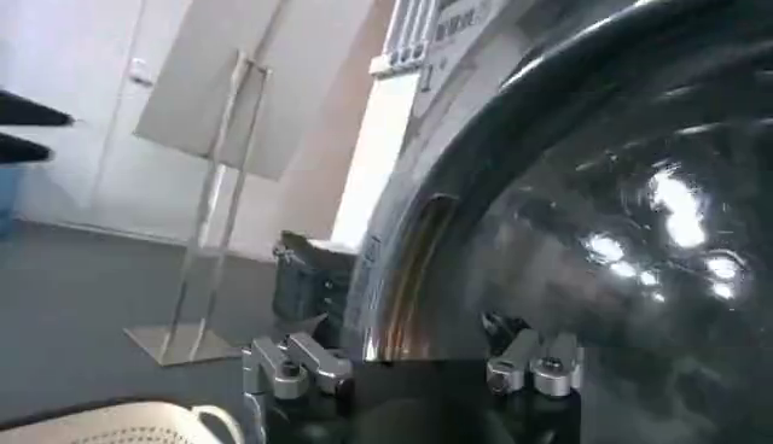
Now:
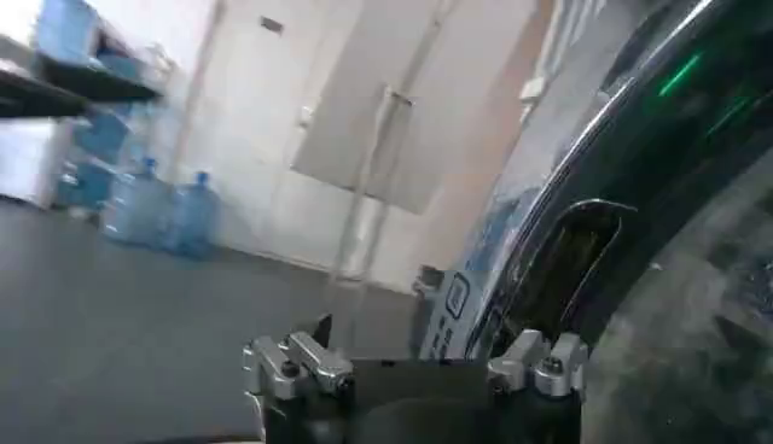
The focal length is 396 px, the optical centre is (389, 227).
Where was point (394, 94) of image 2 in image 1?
[248, 62]
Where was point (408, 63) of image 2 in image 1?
[261, 30]
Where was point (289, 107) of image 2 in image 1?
[116, 58]
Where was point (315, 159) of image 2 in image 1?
[162, 124]
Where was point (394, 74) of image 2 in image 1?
[247, 41]
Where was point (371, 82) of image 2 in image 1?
[222, 46]
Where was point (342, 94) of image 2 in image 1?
[191, 56]
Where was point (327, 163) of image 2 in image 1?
[178, 128]
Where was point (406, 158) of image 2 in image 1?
[262, 126]
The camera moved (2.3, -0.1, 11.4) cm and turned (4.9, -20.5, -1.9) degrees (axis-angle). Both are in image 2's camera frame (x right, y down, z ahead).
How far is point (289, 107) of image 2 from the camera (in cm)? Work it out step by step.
Same point in image 1: (116, 58)
Lens distortion: small
Without the rotation = (116, 58) rotated by (-4.9, 20.5, 1.9) degrees = (298, 113)
Shift in x = 298 - 289 = 9 px, too small to triangulate
Estimated depth: about 307.1 cm
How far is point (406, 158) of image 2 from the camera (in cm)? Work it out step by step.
Same point in image 1: (262, 126)
Lens distortion: small
Without the rotation = (262, 126) rotated by (-4.9, 20.5, 1.9) degrees = (411, 164)
Shift in y = 164 - 158 = 6 px, too small to triangulate
Estimated depth: about 147.4 cm
